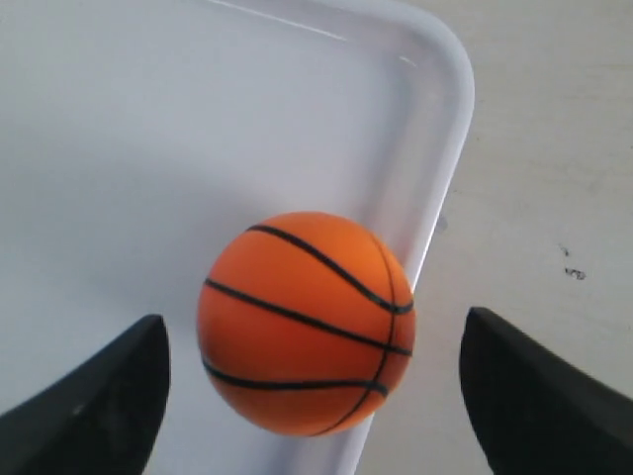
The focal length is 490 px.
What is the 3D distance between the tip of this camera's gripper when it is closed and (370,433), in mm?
60

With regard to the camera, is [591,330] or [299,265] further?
[591,330]

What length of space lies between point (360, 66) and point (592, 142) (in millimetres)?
79

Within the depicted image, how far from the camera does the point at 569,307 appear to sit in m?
0.156

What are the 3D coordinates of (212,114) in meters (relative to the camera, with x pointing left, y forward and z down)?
(0.036, 0.173, -0.037)

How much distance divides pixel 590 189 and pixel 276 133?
0.104 m

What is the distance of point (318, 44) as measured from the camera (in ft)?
0.554

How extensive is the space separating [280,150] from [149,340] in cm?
8.7

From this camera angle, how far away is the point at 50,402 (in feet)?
0.256

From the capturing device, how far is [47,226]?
0.179m

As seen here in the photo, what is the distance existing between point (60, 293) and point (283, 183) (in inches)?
3.56

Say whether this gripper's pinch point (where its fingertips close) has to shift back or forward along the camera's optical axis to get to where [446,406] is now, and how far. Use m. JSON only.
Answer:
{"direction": "forward", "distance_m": 0.038}

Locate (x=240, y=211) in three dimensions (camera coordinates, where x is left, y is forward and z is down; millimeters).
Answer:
(26, 170, -2)

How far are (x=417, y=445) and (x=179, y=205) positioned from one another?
0.114 metres

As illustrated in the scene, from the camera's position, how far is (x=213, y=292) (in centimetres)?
11.9

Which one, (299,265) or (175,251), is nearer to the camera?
(299,265)

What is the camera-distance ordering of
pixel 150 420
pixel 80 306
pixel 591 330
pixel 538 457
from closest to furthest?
pixel 538 457, pixel 150 420, pixel 591 330, pixel 80 306

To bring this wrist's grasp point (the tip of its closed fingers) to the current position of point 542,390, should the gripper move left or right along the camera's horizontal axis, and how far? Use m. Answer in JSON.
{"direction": "right", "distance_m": 0.038}

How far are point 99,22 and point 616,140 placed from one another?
183mm

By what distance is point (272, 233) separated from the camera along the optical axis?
4.71 inches

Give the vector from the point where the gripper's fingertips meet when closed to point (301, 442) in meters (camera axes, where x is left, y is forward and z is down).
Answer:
(0.004, 0.043, 0.043)

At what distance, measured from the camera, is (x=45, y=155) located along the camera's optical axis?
0.181 meters

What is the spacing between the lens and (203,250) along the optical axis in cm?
17.1

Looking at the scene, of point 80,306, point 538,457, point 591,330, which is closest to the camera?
point 538,457

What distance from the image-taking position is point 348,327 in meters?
0.110

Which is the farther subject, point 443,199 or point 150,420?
point 443,199

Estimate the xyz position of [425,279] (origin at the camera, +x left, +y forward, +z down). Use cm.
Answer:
(-3.7, 16.2, 2.0)
